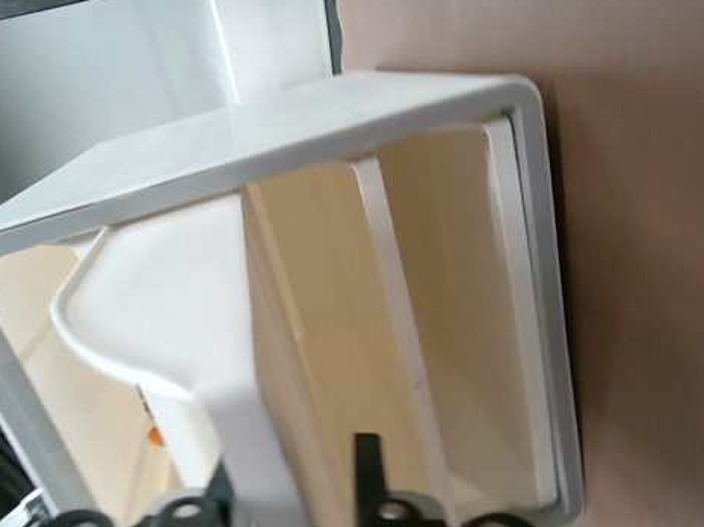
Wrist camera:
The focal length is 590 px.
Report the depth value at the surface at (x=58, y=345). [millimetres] About 330 mm
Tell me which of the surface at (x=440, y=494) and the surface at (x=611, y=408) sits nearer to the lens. The surface at (x=611, y=408)
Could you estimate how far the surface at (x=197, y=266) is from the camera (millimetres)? About 185 mm
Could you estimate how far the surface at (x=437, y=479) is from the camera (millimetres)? About 351 mm
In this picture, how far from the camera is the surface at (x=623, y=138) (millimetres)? About 239 mm
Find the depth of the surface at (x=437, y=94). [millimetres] About 287 mm
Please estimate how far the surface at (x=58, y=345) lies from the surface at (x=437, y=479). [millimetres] About 235 mm
